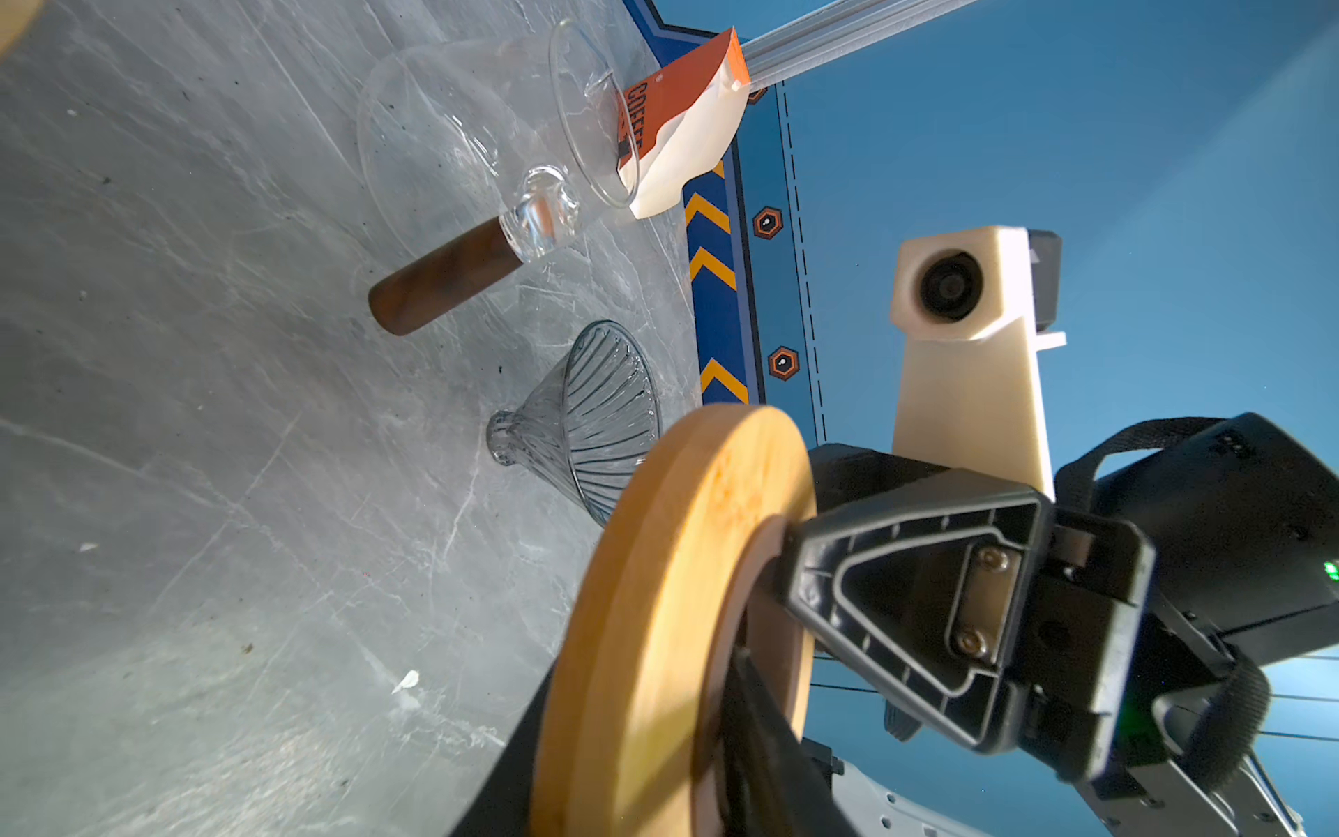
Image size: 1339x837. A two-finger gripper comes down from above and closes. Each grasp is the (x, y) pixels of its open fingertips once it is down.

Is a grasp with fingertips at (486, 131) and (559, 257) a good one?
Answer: Yes

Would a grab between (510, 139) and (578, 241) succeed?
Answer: Yes

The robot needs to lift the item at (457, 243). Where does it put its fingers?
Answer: [[438, 172], [552, 265]]

